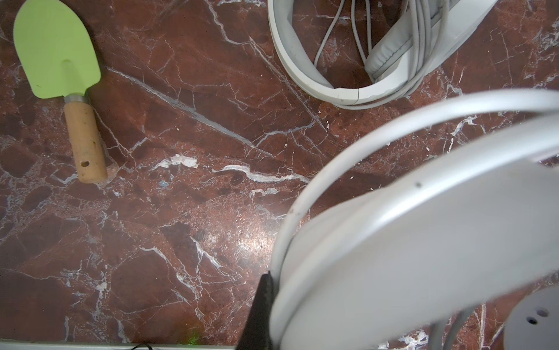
- Which is the closer of the two, the white headset @ column 412, row 50 or the green trowel?
a. the white headset
b. the green trowel
- a.
- Quick question, how long is the wooden handle?
a. 38.6 cm
b. 17.9 cm
c. 8.3 cm
- c.
